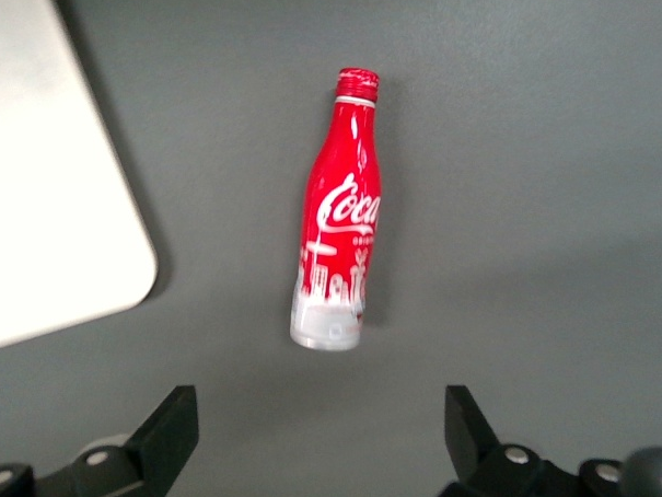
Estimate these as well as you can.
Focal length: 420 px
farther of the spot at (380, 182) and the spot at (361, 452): The spot at (361, 452)
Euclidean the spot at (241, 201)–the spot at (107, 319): 14.6 cm
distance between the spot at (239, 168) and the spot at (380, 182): 10.8 cm
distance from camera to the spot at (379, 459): 34.9 cm
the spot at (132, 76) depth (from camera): 30.8 cm
